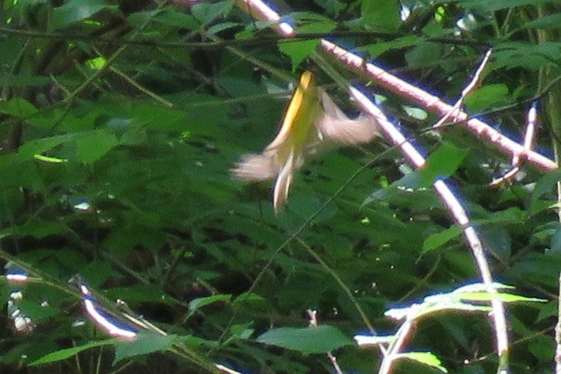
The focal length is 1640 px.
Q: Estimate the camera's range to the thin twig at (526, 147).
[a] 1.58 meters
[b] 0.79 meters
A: [a] 1.58 meters
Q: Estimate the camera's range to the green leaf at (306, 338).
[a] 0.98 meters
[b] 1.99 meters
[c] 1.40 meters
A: [c] 1.40 meters
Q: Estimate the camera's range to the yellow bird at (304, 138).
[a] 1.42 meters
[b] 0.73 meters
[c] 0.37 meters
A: [a] 1.42 meters
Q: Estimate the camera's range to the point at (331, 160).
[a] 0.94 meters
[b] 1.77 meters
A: [b] 1.77 meters
